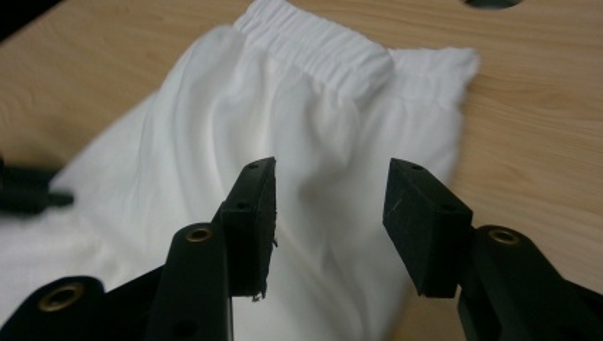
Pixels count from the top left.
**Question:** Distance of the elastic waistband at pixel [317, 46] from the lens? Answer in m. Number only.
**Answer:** 0.245

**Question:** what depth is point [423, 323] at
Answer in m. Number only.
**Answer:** 0.143

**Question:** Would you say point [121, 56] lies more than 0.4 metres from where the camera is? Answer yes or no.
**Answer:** No

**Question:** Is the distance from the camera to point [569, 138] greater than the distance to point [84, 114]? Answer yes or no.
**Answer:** No

